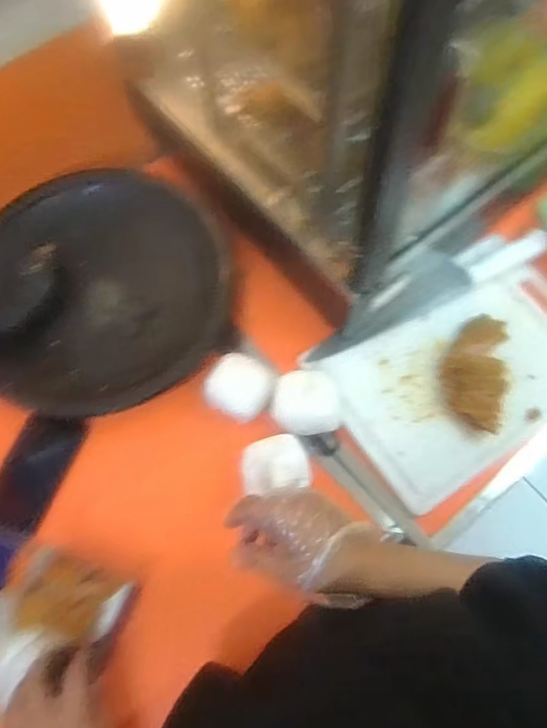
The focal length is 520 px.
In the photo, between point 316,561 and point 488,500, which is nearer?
point 316,561

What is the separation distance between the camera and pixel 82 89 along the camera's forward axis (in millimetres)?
805

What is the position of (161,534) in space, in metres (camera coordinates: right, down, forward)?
(-0.130, 0.199, 0.605)

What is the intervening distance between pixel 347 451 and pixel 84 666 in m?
0.351

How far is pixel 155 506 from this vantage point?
0.615 m

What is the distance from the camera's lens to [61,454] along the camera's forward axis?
24.76 inches

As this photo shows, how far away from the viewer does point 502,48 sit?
87.1cm

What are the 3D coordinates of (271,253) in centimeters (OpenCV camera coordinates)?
(-0.3, -13.8, 66.7)

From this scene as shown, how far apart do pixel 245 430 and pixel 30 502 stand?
26.1 centimetres

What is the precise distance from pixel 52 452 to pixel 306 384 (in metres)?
0.311

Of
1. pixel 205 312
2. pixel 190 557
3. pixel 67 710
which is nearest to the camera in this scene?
pixel 67 710

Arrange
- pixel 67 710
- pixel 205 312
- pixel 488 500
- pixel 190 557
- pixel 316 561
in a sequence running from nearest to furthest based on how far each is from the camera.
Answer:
pixel 316 561 < pixel 67 710 < pixel 190 557 < pixel 205 312 < pixel 488 500

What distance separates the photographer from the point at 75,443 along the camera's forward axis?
0.638 m

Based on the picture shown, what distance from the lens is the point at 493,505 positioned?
135.8cm

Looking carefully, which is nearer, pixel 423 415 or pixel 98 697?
pixel 98 697

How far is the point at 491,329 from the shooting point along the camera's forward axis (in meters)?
0.653

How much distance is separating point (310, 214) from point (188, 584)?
436 mm

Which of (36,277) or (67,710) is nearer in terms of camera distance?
(67,710)

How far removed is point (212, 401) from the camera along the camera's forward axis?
0.628 m

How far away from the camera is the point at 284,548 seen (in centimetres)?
41.5

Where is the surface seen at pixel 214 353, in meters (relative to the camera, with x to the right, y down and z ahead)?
(-0.073, -0.011, 0.653)

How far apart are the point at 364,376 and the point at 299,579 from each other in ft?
0.972

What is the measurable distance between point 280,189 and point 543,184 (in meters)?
0.379
